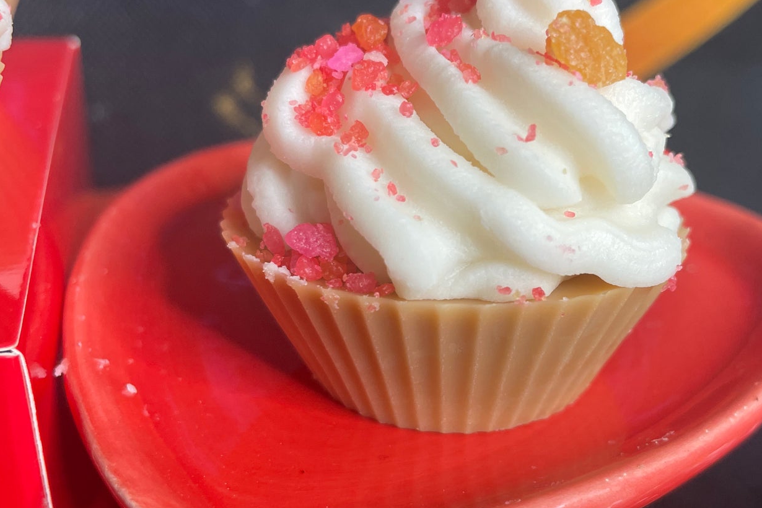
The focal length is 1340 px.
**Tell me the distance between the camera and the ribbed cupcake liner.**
0.189 meters

